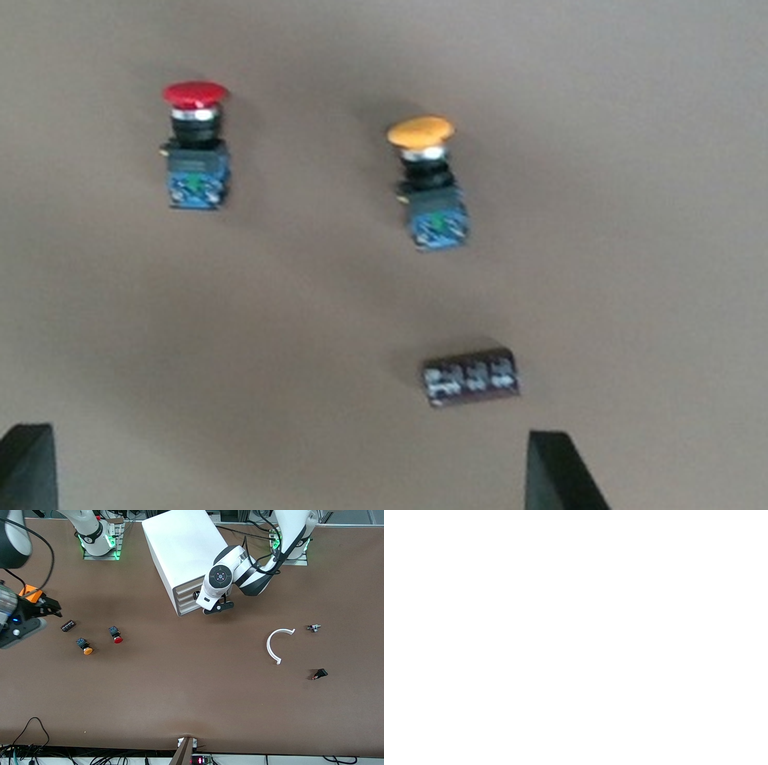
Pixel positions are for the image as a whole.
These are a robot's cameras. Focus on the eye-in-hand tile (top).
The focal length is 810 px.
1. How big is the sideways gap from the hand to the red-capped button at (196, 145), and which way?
Best guess: 0.084 m left.
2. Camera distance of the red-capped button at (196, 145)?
About 0.504 m.
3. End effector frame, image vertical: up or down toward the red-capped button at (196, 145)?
Looks like up.
